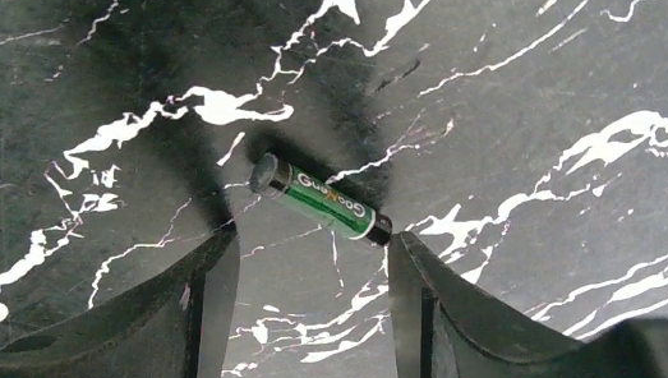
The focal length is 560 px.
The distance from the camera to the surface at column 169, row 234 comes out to 144 millimetres.
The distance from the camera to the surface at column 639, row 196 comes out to 175 millimetres.
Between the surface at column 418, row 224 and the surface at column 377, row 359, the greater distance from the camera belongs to the surface at column 377, row 359.
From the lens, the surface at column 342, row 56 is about 113 millimetres away.
